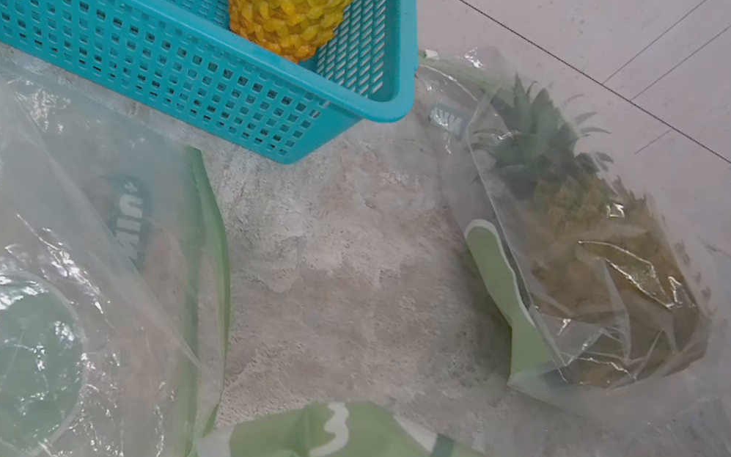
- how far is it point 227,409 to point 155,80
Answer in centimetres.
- 20.8 centimetres
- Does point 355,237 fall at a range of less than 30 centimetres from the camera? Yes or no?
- No
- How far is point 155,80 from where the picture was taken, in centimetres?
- 31.4 centimetres
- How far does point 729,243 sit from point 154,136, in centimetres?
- 71.5 centimetres
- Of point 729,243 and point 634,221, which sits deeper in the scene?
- Point 729,243
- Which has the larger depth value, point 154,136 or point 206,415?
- Point 154,136
